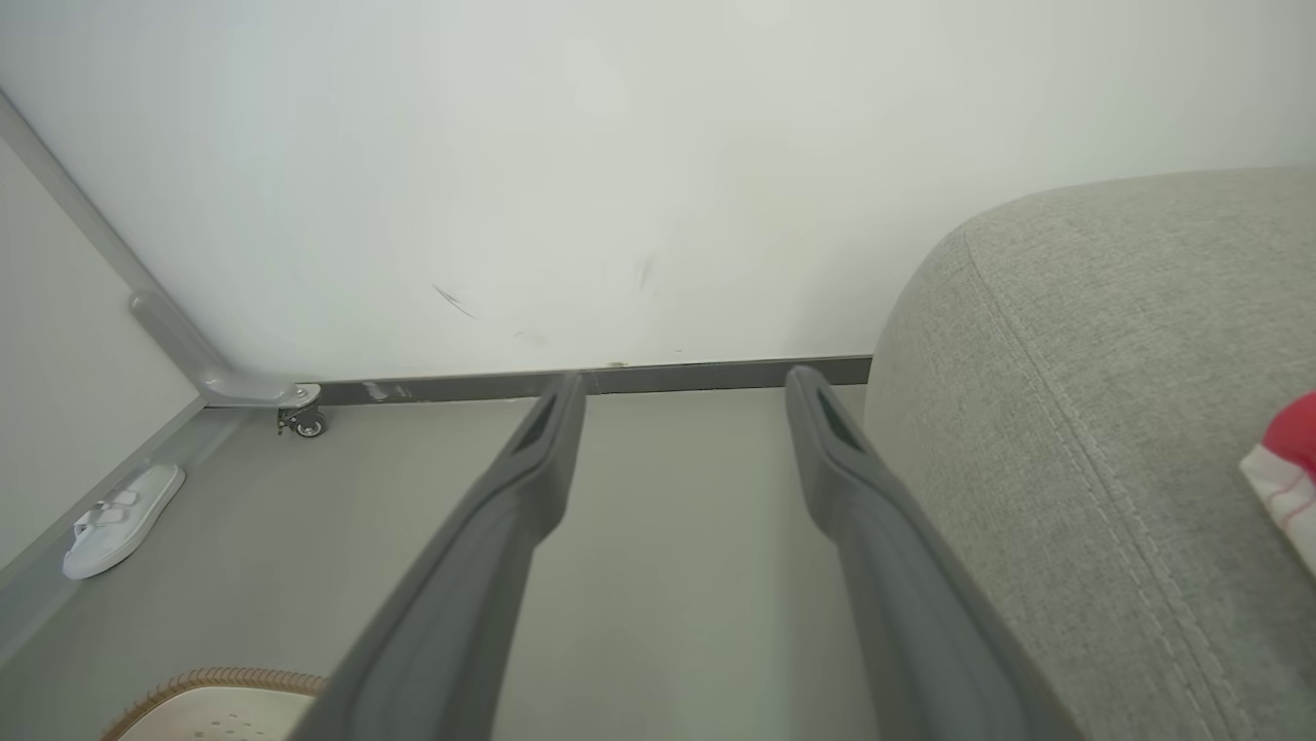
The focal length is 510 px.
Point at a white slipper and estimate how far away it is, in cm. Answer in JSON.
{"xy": [111, 528], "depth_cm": 63.2}
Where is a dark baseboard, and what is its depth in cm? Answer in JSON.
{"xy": [756, 374], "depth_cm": 65.8}
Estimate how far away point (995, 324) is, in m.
0.22
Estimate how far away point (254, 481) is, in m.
0.71
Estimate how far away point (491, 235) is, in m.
0.57
